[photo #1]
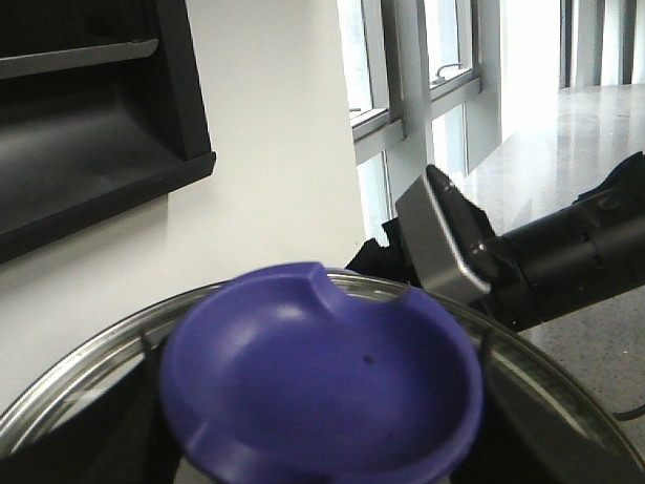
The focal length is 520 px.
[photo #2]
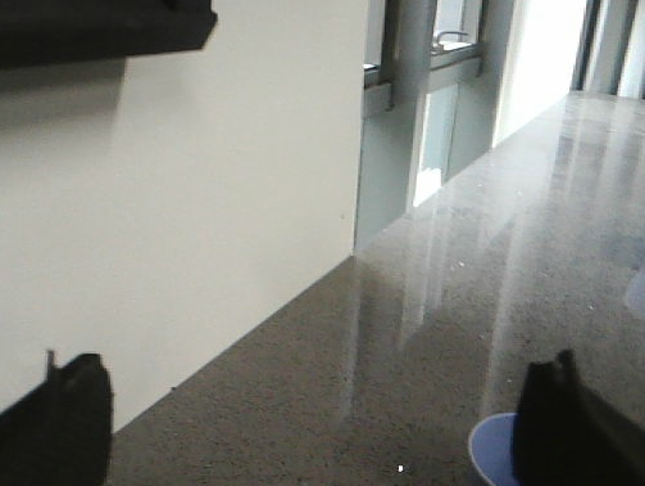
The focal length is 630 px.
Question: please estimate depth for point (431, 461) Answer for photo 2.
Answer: 0.522 meters.

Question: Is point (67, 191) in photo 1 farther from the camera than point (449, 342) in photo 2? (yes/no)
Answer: No.

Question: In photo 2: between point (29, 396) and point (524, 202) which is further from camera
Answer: Point (524, 202).

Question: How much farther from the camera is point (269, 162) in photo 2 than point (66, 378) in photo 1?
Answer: 0.458 meters.

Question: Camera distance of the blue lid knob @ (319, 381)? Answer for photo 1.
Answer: 0.111 meters.

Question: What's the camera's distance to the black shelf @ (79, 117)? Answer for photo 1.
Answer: 0.429 meters.

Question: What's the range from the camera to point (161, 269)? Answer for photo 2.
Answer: 0.514 meters.

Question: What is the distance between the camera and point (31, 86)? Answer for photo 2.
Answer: 0.367 meters.

